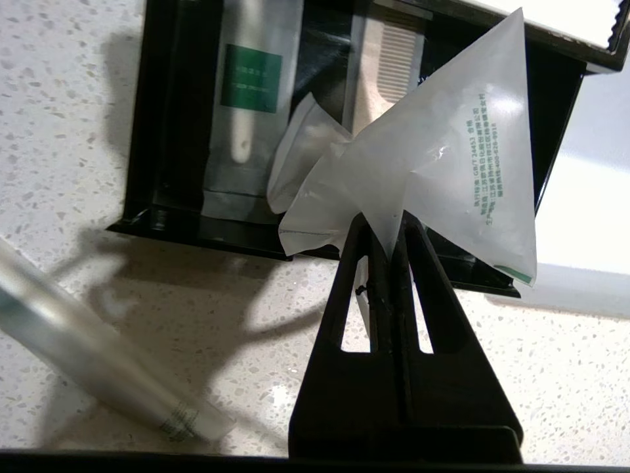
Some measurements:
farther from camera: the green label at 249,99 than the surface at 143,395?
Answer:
No.
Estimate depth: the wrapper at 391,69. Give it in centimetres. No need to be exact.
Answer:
~23 cm.
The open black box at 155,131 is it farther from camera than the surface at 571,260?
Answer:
No.
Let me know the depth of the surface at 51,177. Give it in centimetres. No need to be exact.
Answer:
~24 cm.
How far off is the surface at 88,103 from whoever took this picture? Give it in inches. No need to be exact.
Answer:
~9 in.
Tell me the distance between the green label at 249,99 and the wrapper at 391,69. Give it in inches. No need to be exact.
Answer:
~3 in.
